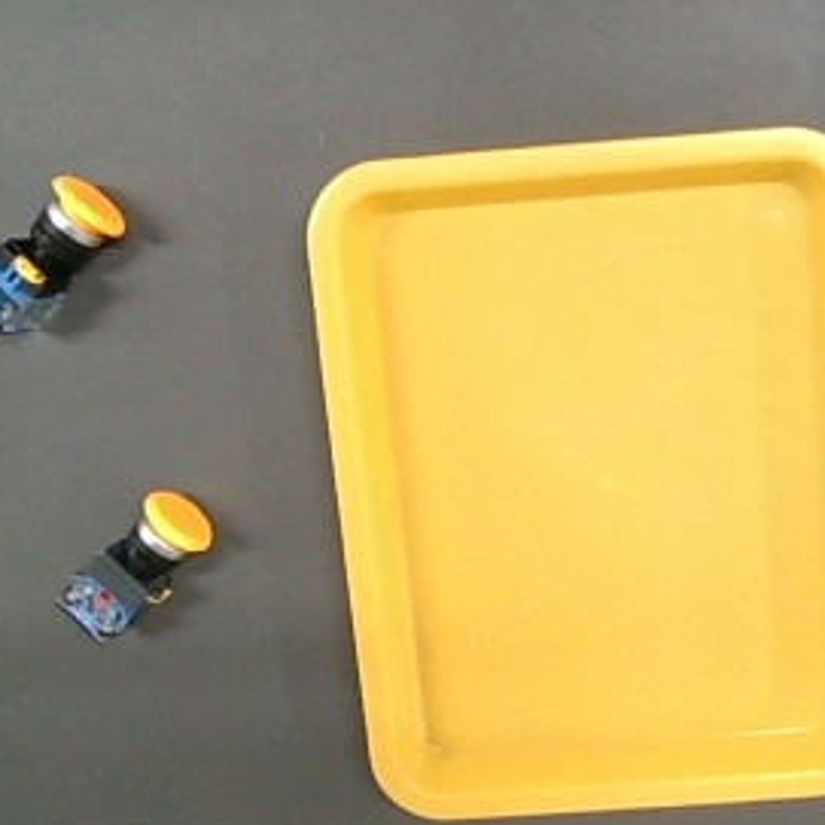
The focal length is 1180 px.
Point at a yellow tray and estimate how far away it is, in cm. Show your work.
Location: (601, 348)
Opposite edges: (583, 146), (630, 805)
Size in pixels = sqrt((630 - 583)^2 + (805 - 146)^2) = 661 px
Actual size ≈ 33.4 cm
Distance = focal length * actual size / size in pixels = 1180 * 33.4 / 661 = 59.6 cm
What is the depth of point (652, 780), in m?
0.615
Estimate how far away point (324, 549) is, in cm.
62.0
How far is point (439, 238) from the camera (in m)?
0.587
